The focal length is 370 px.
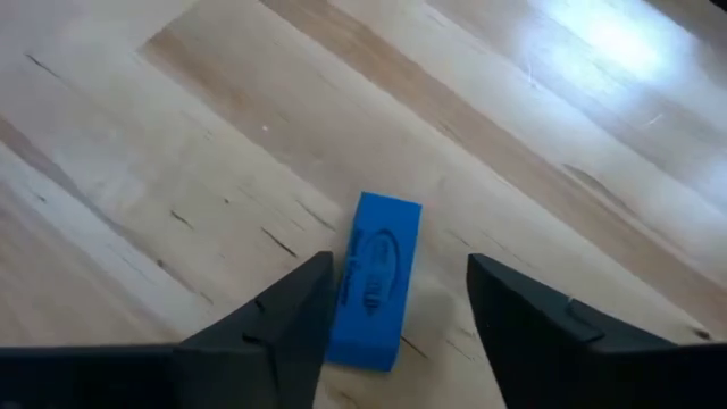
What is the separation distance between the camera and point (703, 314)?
0.405ft

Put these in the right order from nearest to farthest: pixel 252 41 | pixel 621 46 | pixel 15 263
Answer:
pixel 15 263
pixel 252 41
pixel 621 46

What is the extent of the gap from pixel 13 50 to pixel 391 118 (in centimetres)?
11.4

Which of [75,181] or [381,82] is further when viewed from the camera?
[381,82]

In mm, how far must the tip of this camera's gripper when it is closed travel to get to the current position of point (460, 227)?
22

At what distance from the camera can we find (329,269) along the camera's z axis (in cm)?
9.6

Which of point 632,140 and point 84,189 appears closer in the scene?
point 84,189

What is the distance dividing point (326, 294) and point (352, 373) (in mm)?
25

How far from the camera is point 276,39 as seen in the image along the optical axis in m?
0.122

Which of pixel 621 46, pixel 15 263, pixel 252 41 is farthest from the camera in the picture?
pixel 621 46

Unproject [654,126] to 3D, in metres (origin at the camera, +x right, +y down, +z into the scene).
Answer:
(0.110, -0.030, 0.141)

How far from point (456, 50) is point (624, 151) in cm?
7.3

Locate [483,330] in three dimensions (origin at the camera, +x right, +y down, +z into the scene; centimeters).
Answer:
(2.9, 3.2, 9.4)

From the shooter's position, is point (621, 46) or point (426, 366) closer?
point (426, 366)

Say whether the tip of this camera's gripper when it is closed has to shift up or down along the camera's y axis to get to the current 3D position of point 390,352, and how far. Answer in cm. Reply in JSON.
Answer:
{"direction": "down", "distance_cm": 2.0}

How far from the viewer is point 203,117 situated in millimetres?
111

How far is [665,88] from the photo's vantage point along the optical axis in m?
0.148

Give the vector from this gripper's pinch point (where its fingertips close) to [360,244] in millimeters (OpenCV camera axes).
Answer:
(-13, -7, -7)

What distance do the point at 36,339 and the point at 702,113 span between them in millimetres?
235

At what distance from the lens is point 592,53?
0.477ft

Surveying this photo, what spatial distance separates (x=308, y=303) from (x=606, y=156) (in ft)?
0.394

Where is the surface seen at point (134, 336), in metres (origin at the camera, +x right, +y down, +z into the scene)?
(-0.060, 0.034, 0.093)

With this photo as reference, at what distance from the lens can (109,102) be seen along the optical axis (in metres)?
0.108

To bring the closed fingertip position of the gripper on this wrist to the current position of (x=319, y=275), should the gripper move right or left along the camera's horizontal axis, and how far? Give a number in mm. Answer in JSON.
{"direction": "left", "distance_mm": 23}

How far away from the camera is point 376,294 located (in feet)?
0.323

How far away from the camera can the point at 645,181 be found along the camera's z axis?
134mm

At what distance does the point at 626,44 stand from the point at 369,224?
0.136m
